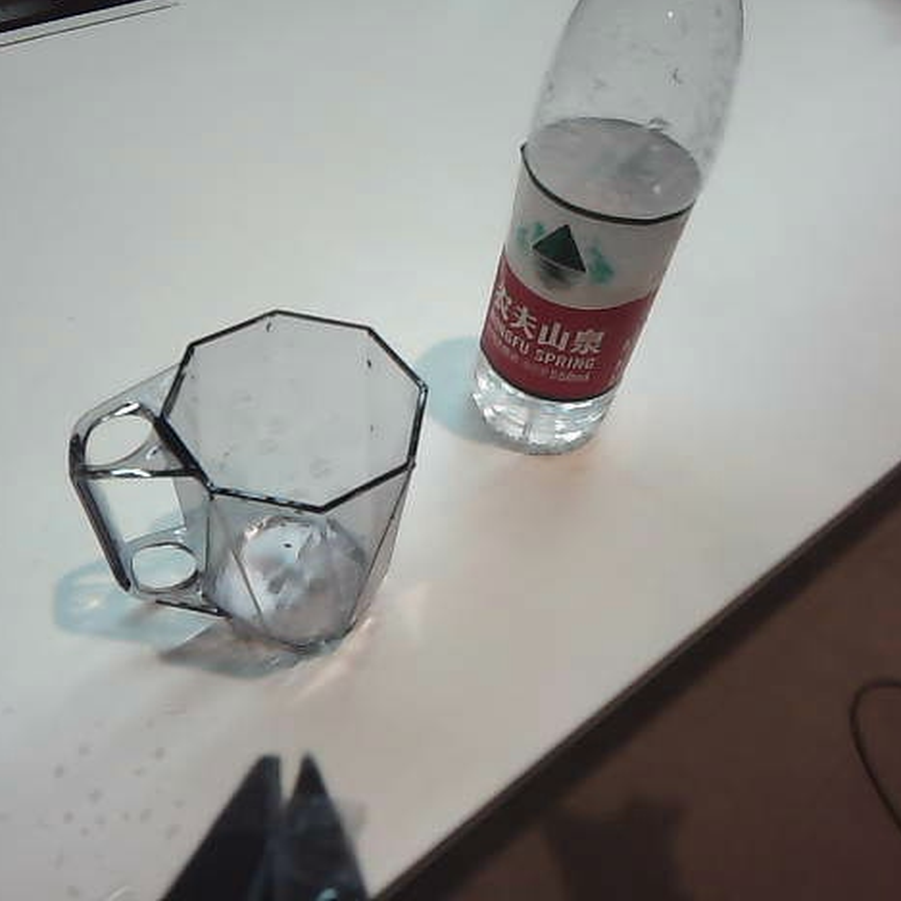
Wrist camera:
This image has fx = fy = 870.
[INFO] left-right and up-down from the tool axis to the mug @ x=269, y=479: Left by 30 mm / down by 88 mm.
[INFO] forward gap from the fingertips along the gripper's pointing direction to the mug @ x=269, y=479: 209 mm.
